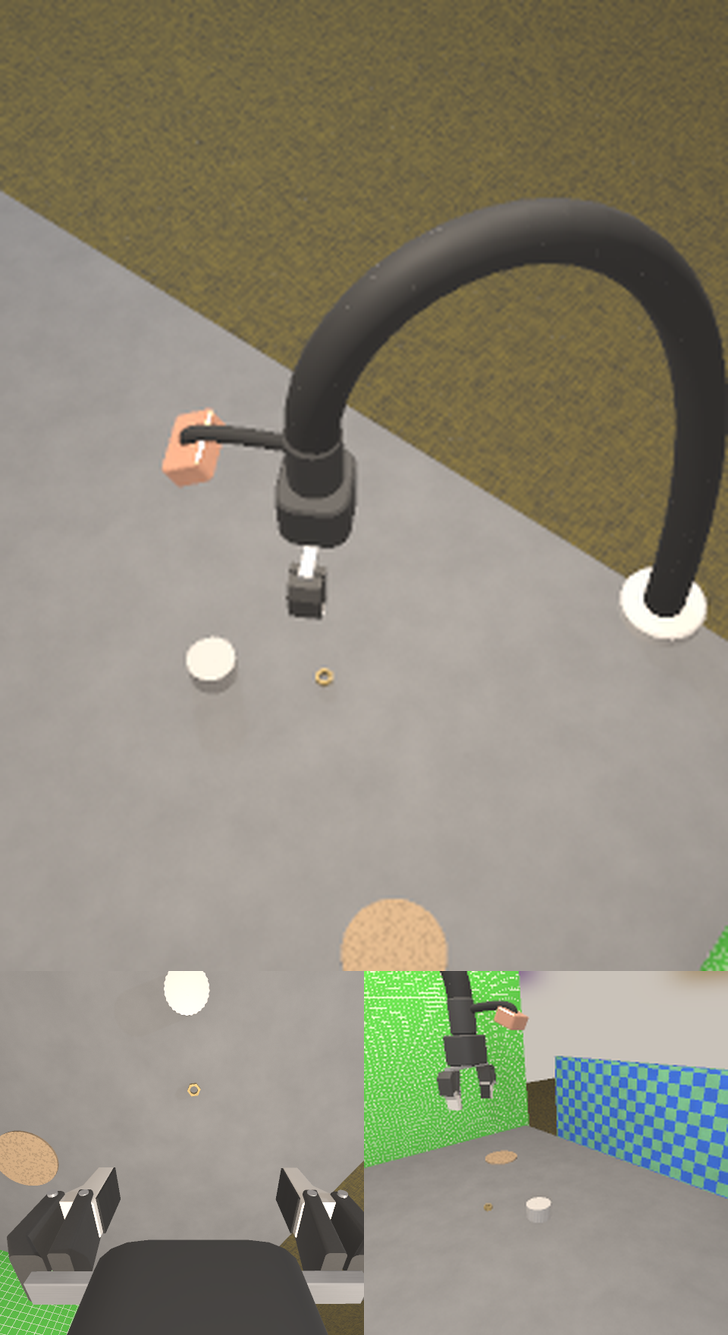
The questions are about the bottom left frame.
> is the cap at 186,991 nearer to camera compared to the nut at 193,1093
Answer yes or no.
Yes
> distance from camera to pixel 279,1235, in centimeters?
47.9 cm
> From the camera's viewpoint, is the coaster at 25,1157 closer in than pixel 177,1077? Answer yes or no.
No
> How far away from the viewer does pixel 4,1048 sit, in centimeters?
34.4 cm
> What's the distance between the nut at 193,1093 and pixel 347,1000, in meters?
0.224 m
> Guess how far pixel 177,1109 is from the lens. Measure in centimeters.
37.3 cm
